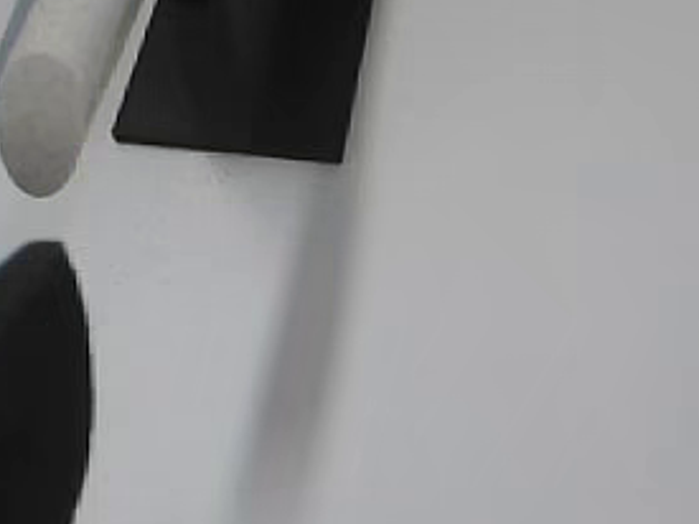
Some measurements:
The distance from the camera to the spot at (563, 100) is 16.4 inches.
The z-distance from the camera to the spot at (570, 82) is 16.6 inches.
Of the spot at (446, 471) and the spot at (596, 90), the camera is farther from the spot at (596, 90).
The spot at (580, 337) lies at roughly 14.8 inches from the camera.
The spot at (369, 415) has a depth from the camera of 14.5 inches.
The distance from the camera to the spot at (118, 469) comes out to 14.4 inches.
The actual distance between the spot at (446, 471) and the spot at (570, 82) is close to 5.6 inches.
